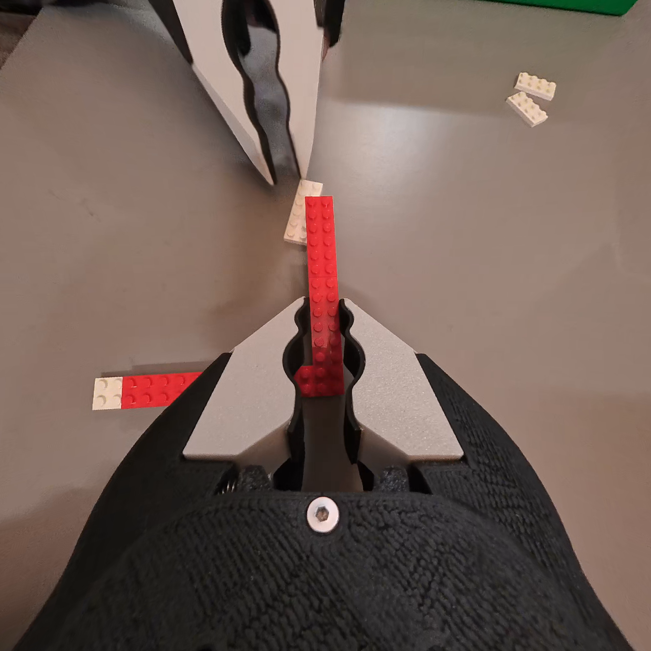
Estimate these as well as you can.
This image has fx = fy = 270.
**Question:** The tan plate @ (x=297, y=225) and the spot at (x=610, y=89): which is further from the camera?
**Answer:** The spot at (x=610, y=89)

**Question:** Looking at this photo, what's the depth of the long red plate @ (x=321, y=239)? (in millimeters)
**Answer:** ~156 millimeters

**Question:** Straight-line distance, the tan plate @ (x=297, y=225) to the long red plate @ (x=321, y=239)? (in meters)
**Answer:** ~0.031 meters

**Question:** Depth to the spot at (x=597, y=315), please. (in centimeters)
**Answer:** ~17.6 centimeters

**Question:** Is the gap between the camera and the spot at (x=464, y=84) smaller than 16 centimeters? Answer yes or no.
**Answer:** No

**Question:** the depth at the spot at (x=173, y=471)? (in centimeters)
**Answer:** ~6.1 centimeters

